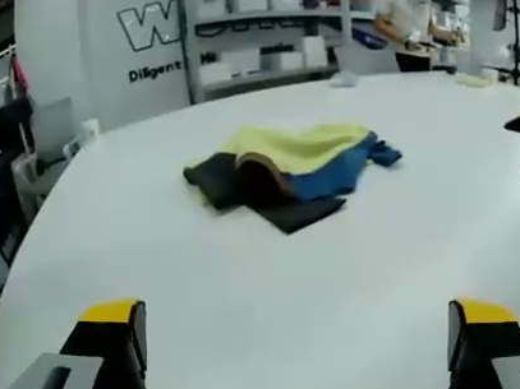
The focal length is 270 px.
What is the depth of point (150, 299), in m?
0.213
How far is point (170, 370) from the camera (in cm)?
15.1
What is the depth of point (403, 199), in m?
0.330
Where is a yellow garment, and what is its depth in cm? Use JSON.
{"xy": [295, 152], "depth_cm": 41.7}
